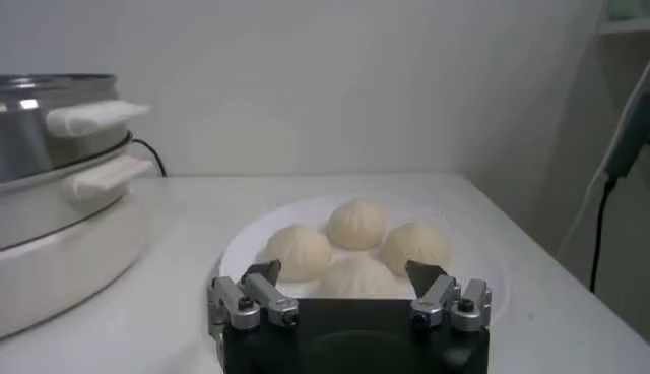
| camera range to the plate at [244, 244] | 430 millimetres. |
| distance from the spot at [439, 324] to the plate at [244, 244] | 324 millimetres. |
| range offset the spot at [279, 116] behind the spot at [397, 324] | 502 millimetres. |
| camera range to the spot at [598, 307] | 360 millimetres. |
